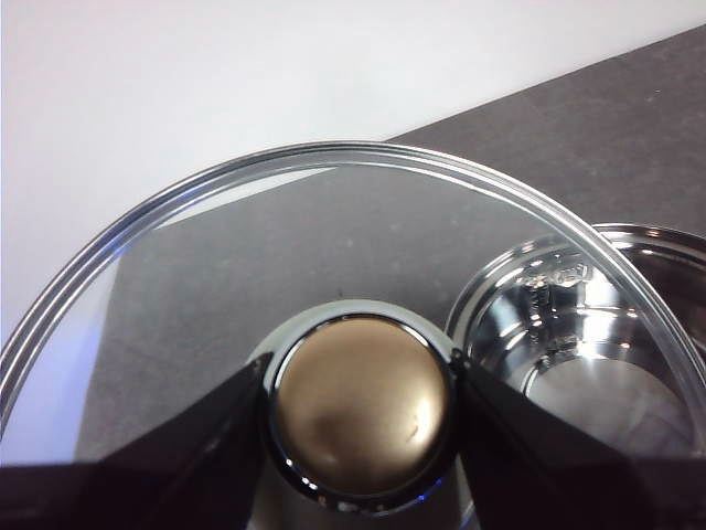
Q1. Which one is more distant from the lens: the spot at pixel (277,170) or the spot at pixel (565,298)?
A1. The spot at pixel (565,298)

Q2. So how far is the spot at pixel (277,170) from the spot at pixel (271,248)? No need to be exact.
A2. 59 cm

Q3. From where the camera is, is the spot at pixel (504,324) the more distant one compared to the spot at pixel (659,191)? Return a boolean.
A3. False

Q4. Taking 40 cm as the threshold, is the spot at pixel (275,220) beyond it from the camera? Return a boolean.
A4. True

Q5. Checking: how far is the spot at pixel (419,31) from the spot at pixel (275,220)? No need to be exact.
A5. 34 cm

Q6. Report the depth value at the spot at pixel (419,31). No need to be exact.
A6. 69 cm

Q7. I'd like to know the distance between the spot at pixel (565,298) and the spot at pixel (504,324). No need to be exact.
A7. 6 cm

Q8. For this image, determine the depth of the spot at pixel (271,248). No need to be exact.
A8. 74 cm

